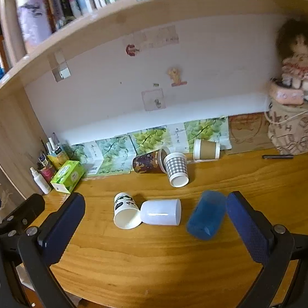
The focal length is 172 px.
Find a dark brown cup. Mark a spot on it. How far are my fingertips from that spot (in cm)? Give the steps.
Where the fingertips would meet: at (157, 190), depth ≈ 12.9 cm
Dark brown cup: at (149, 162), depth ≈ 50.5 cm
Ahead = object depth - fingertip depth = 50.5 - 12.9 = 37.6 cm
Right of the fingertips ≈ -2.0 cm
Down from the fingertips ≈ 1.9 cm
Straight-line distance = √(ahead² + right² + down²) = √(37.6² + (-2.0)² + 1.9²) = 37.7 cm
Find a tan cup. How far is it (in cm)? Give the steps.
Position in the image: (206, 149)
Opposite edges: (205, 161), (207, 140)
Span in the image = √((207 - 205)² + (161 - 140)²) = 21 px
Actual span ≈ 6.4 cm
Distance = focal length · actual span / span in the image = 172 · 6.4 / 21 = 52.4 cm
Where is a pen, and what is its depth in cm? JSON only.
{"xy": [278, 156], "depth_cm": 42.7}
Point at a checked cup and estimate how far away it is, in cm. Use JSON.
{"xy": [177, 169], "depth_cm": 45.8}
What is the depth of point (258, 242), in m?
0.063
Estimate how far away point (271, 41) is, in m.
0.362
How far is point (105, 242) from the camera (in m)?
0.367
